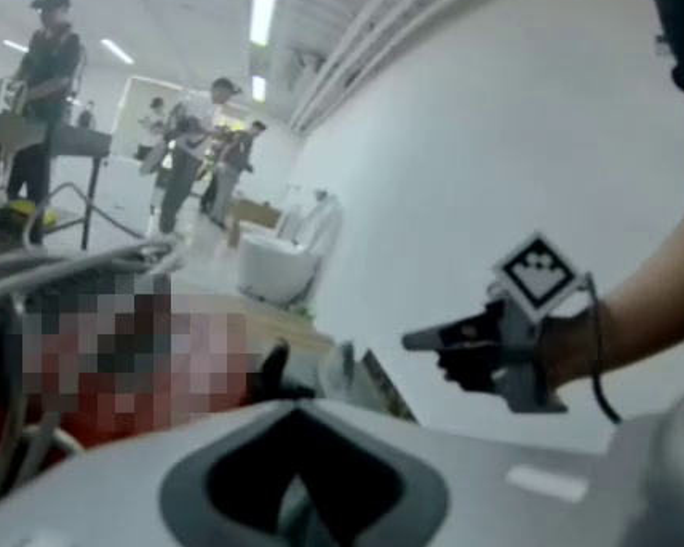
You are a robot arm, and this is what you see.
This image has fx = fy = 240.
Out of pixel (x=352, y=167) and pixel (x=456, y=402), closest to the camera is pixel (x=456, y=402).
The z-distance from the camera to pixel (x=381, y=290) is 120 cm.
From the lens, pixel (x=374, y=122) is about 193 cm away.
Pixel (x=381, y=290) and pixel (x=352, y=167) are 136 cm apart.
